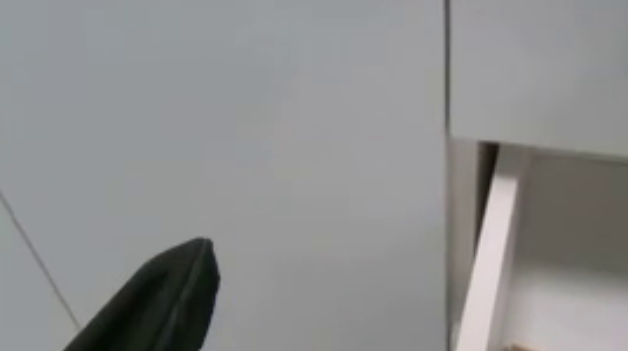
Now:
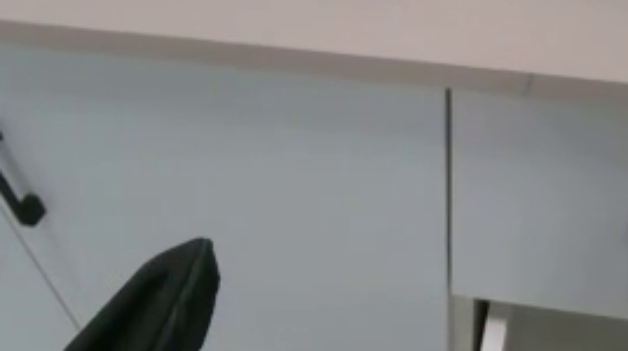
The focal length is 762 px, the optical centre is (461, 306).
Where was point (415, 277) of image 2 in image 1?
[407, 110]
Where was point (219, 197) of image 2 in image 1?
[164, 1]
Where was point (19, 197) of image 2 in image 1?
out of view
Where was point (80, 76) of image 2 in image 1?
out of view
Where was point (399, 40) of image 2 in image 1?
out of view
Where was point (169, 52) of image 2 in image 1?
out of view
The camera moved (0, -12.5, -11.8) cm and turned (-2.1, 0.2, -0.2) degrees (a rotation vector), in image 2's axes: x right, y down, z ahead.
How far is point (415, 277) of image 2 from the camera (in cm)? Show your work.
In image 1: (407, 110)
Lens distortion: small
Corrected for the turn = (407, 110) rotated by (2.1, -0.2, 0.2) degrees = (405, 80)
Disparity in y = 80 − 277 = -197 px
Pixels from centre = 80 − 306 = -226 px
Depth = (focal length × move down − pixels from centre × move ahead) ÷ disparity = (762 × (-12.5) − (-226) × (-11.8)) ÷ (-197) = (-9525 − 2666.8) ÷ (-197) = -12191.8 ÷ (-197) = 61.9 cm
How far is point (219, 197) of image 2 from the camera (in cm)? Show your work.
In image 1: (164, 1)
Lens distortion: small
Corrected for the turn = (164, 1) rotated by (2.1, -0.2, 0.2) degrees = (157, -33)
Disparity in y = -33 − 197 = -230 px
Pixels from centre = -33 − 306 = -339 px
Depth = (focal length × move down − pixels from centre × move ahead) ÷ disparity = (762 × (-12.5) − (-339) × (-11.8)) ÷ (-230) = (-9525 − 4000.2) ÷ (-230) = -13525.2 ÷ (-230) = 58.8 cm
